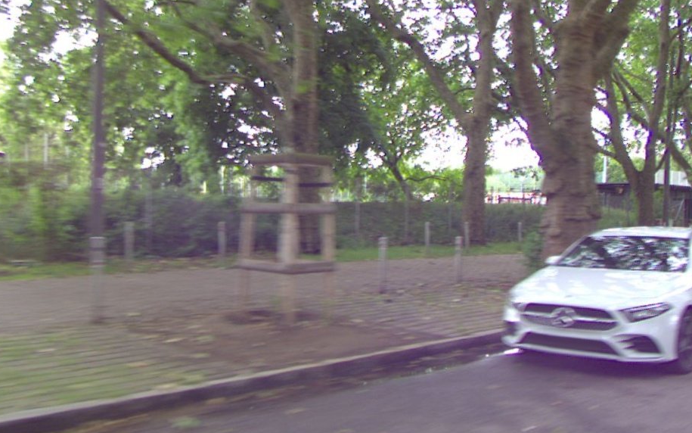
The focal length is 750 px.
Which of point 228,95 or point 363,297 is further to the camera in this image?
point 228,95

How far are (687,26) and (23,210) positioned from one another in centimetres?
3816

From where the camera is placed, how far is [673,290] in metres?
8.05

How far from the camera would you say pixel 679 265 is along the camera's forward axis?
991 centimetres

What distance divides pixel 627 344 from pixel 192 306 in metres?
5.29

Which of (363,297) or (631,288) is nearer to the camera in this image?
(631,288)

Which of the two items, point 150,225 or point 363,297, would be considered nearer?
point 363,297

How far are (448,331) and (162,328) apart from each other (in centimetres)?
347

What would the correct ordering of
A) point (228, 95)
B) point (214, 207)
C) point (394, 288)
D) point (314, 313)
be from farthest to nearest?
point (228, 95) > point (214, 207) > point (394, 288) > point (314, 313)

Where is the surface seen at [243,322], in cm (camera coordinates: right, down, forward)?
(-116, 114, 831)

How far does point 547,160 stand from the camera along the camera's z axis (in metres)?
14.4

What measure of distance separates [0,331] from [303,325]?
10.8 ft

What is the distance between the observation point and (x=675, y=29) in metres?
35.8

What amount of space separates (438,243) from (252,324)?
16.4 metres

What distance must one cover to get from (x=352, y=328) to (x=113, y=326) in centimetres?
274

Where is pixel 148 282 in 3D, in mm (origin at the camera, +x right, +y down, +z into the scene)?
(-3254, 1057, 12059)

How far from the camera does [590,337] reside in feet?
26.1

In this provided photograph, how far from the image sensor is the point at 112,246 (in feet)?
55.8

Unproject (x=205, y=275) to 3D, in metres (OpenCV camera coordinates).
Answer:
(-2.58, 1.05, 13.52)

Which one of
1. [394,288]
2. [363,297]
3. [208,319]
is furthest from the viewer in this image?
[394,288]

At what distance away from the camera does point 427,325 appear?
9.73 meters

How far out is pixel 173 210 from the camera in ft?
61.9

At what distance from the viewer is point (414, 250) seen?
68.8ft
